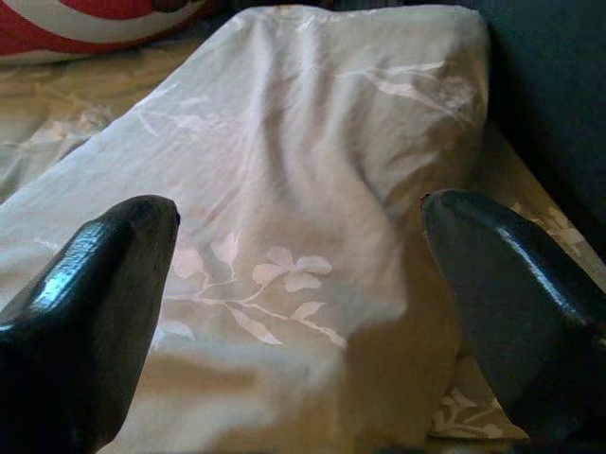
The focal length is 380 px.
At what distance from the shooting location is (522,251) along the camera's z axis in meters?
0.068

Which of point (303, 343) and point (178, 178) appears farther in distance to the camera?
point (178, 178)

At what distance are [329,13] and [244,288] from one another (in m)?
0.394

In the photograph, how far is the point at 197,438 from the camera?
172 mm

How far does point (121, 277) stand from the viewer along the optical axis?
67 millimetres

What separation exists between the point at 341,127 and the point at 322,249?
0.416 feet

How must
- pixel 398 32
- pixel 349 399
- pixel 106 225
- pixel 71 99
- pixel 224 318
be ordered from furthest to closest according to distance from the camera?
pixel 71 99 > pixel 398 32 > pixel 224 318 > pixel 349 399 > pixel 106 225

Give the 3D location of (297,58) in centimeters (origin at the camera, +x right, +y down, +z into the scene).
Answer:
(-0.1, -17.4, 40.9)

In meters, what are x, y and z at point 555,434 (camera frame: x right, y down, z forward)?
(0.043, 0.036, 0.063)

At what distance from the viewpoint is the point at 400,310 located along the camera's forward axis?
0.202 m

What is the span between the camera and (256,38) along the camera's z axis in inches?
18.26

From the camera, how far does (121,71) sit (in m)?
0.642

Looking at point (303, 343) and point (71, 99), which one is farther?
point (71, 99)

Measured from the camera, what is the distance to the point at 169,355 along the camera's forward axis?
196 millimetres

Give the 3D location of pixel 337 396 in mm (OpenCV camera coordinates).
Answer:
(17, 77, 165)

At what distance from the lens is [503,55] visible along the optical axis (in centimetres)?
44.1

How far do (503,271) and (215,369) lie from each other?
0.506 feet

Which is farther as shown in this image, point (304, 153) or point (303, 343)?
point (304, 153)

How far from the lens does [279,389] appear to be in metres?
0.172

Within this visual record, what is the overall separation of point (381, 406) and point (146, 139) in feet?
0.986

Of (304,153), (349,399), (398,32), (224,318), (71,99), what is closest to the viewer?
(349,399)

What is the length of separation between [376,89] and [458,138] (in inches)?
3.39
